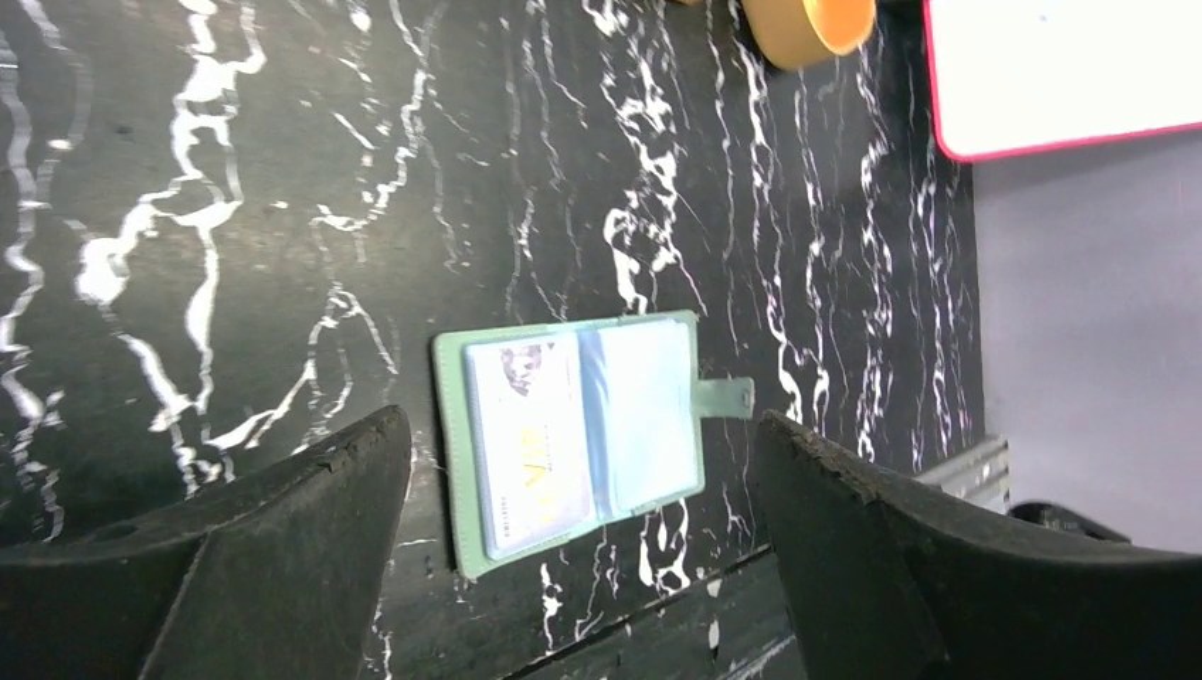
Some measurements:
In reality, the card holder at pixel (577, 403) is 10.0cm wide.
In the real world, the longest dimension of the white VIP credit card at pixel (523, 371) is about 9.1cm.
